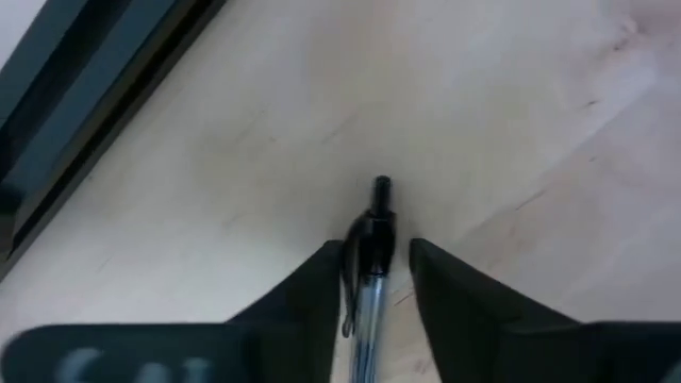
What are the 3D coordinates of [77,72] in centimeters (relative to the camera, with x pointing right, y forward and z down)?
(-5.7, 7.3, -2.6)

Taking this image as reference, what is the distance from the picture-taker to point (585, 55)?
0.255ft

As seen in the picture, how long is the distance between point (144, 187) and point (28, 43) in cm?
3.6

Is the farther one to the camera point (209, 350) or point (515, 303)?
point (515, 303)

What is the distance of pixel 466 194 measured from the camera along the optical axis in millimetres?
89

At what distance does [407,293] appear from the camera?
0.097 meters

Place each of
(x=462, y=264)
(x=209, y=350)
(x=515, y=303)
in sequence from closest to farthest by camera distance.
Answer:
(x=209, y=350) → (x=515, y=303) → (x=462, y=264)

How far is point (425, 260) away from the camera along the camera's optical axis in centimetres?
9.0

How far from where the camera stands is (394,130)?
0.275 ft

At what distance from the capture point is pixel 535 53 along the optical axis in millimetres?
78

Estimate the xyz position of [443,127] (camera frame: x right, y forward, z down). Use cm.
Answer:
(2.4, 8.4, -1.7)

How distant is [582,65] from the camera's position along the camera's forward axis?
3.09 inches

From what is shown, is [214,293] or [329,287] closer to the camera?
[329,287]

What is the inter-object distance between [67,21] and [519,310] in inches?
4.13

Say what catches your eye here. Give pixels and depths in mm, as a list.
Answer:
- pen (371, 230): 87 mm

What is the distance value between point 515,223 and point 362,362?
6.0 cm

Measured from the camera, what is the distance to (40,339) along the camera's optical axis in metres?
0.036

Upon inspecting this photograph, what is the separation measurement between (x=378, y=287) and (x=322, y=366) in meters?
0.028
